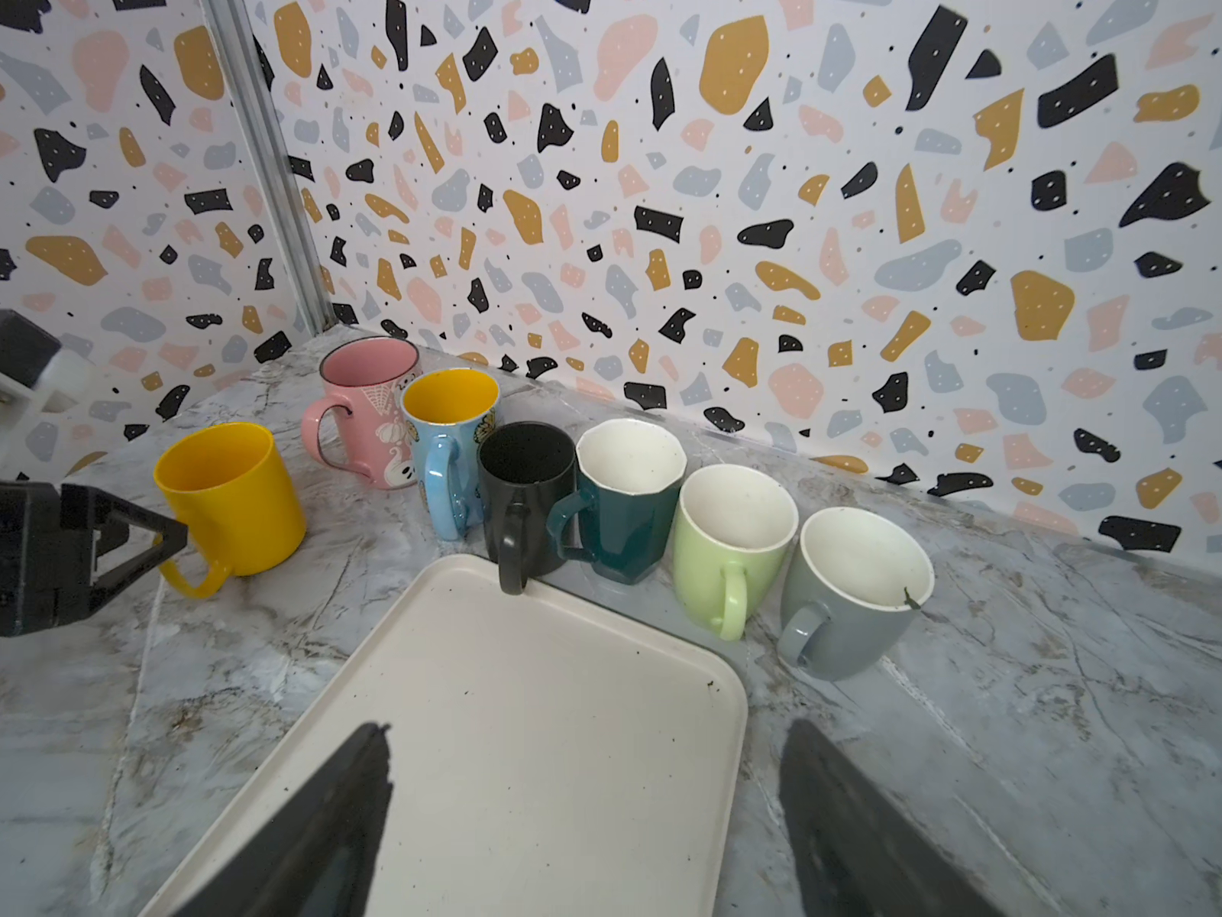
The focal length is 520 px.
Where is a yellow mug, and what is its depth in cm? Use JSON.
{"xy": [212, 507], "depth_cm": 38.2}
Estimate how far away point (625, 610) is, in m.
0.419
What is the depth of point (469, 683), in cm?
36.9
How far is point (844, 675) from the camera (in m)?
0.360
